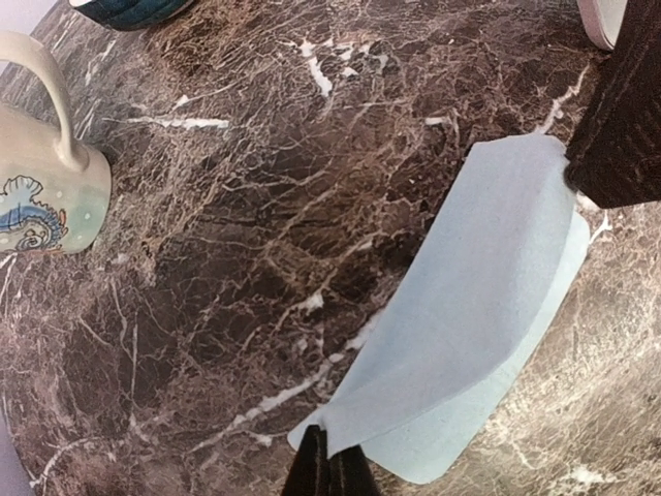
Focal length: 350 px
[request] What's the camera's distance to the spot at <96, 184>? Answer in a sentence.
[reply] The estimated depth of the spot at <96, 184> from the camera is 7.1in.
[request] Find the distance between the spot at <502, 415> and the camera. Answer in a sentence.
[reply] The distance between the lens and the spot at <502, 415> is 4.8in.
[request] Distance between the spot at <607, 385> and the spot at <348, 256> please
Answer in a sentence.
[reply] The 3D distance between the spot at <607, 385> and the spot at <348, 256> comes to 5.1in.
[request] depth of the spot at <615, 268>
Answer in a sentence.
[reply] The spot at <615, 268> sits 4.5in from the camera.
